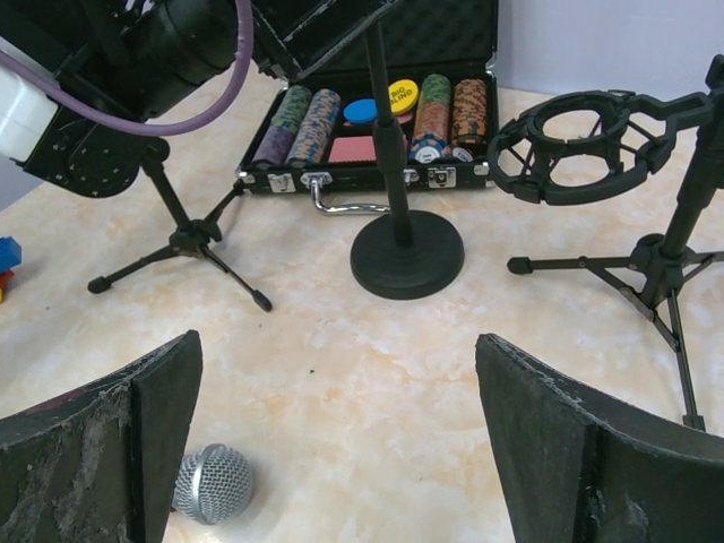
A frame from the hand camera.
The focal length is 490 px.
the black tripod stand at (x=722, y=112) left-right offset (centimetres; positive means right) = 20.2
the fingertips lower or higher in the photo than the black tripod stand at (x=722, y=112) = lower
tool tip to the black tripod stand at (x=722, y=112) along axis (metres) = 0.151
